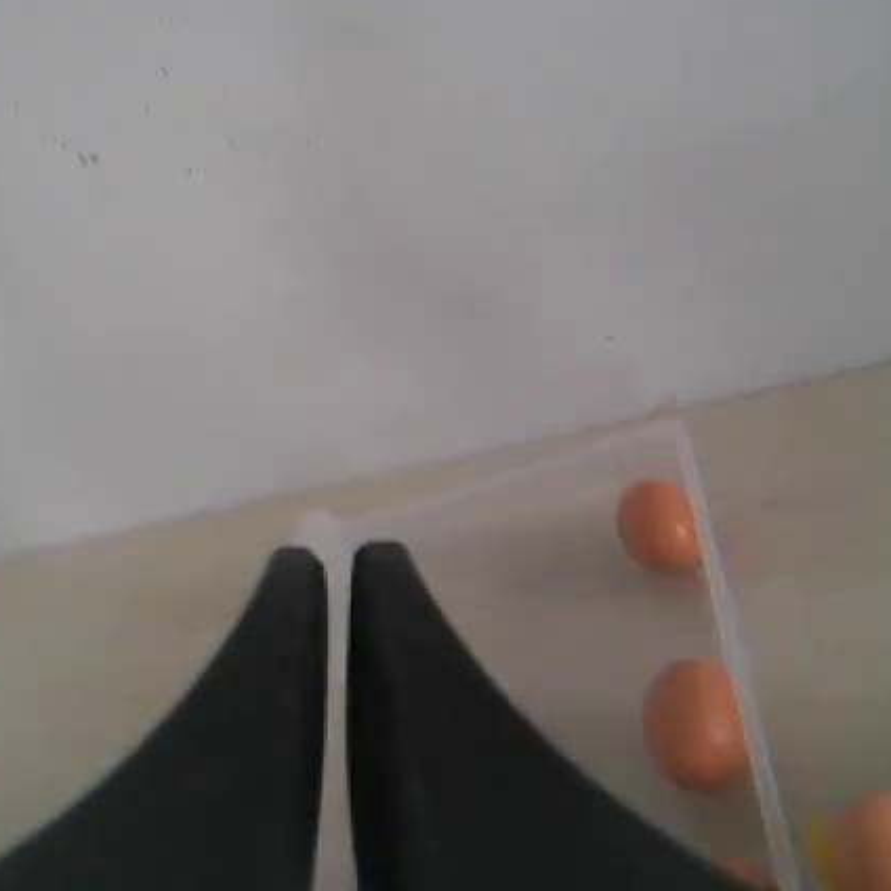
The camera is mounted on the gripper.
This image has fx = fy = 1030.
> width check, the brown egg near (x=692, y=721) vs 1 cm: is it wider
Return a boolean.
true
